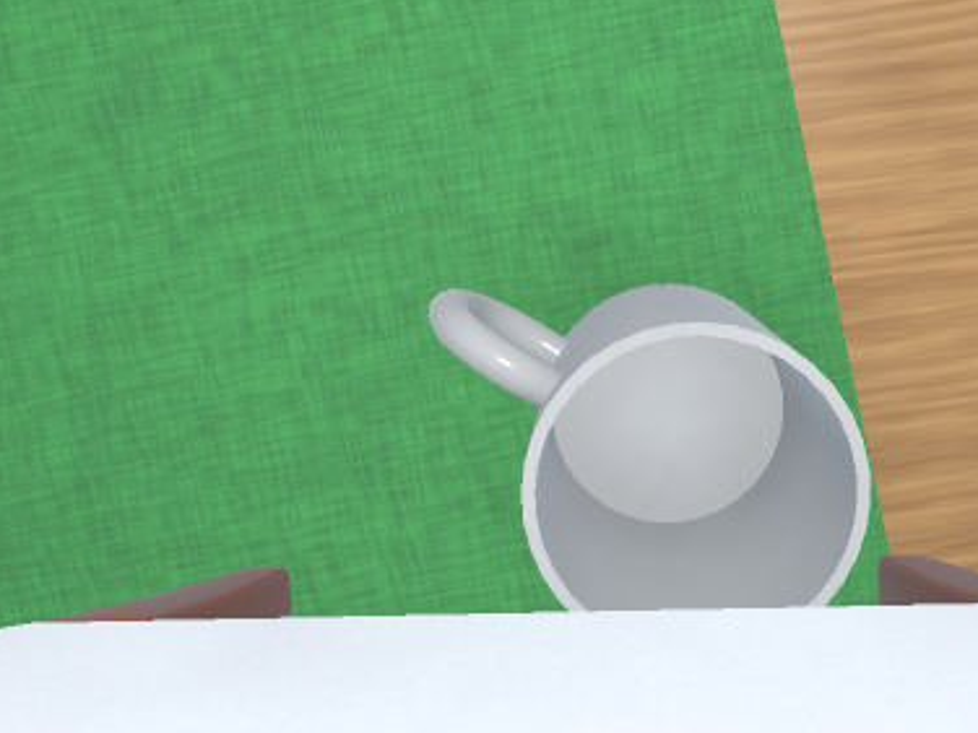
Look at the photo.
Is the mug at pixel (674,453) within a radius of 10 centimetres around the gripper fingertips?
No.
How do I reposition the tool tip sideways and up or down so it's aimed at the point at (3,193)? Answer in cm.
To point right at the point at (3,193), I need to shift 18.0 centimetres left and 6.0 centimetres up.
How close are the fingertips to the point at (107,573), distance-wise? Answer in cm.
Right now, the point at (107,573) is 22.2 centimetres from the gripper tips.
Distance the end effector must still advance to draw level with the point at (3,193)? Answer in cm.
For the fingertips to be even with the point at (3,193), the arm must advance 14.9 centimetres.
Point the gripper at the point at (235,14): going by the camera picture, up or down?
Aiming the end effector at the point at (235,14) requires, in the camera image, a move up.
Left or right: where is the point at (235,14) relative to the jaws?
To bring the tool in line with the point at (235,14), nudge it left.
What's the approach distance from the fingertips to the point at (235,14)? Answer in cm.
In the gripper's forward direction, the gap from the tips to the point at (235,14) measures 15.0 centimetres.
